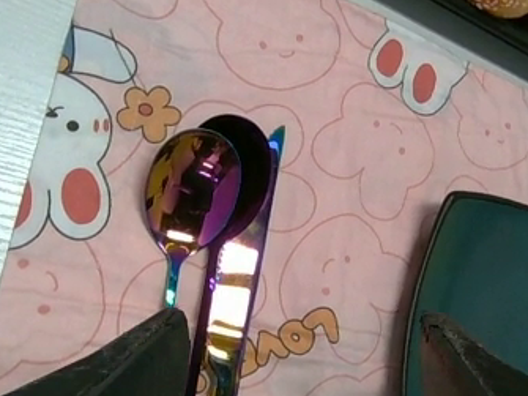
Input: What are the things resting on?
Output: They are resting on a pink cloth printed with cartoon characters.
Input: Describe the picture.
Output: Shiny rainbow-coloured cutlery, including spoons, lies on a pink cartoon-print cloth next to a dark green dish, with dark gripper tips at the bottom edge.
Input: how much to nudge the hand left or right for the iridescent spoon at (189, 194)
Output: 4.8 cm left
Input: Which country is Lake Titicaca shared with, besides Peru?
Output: Bolivia
Input: Determine whether the plate at (525, 313) is positioned to the right of the gripper in the frame. (Y/N)
Output: Y
Input: What is the distance between the camera and the iridescent spoon at (189, 194)?
Output: 24.4 cm
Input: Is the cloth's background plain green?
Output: No, it's pink with cartoon prints.
Input: Say the depth of the plate at (525, 313).
Output: 35.5 cm
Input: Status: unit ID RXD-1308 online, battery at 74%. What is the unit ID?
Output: The unit ID is RXD-1308.
